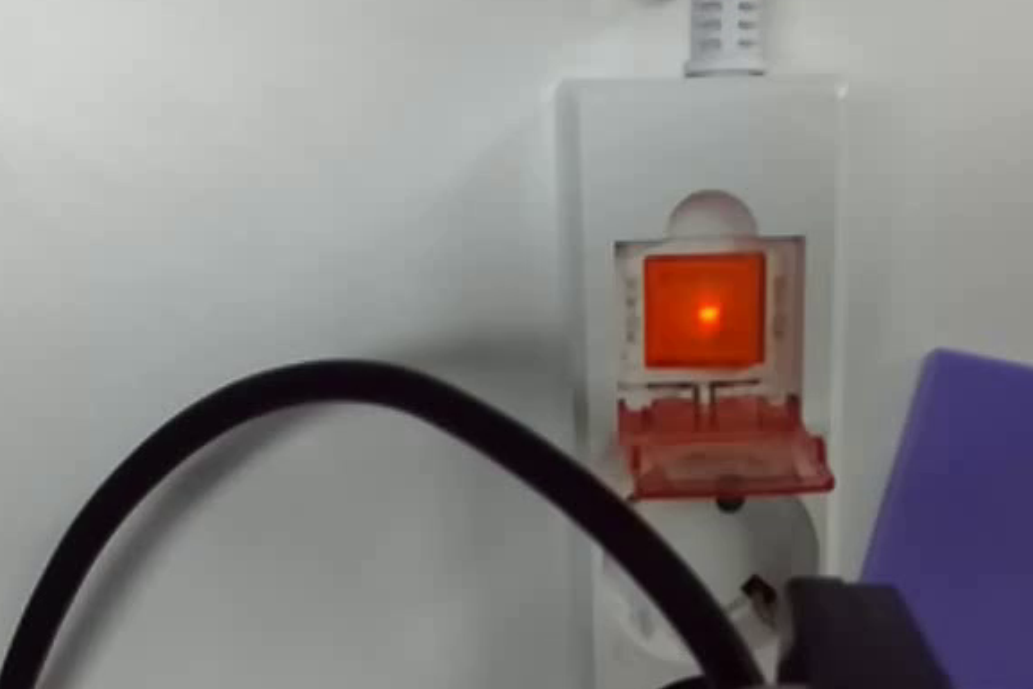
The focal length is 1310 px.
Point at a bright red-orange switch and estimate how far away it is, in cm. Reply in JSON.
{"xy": [704, 287], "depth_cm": 23.3}
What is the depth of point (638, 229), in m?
0.23
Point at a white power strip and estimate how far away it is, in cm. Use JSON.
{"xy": [697, 156], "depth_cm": 22.4}
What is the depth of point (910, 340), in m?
0.27
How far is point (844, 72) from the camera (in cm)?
25.7
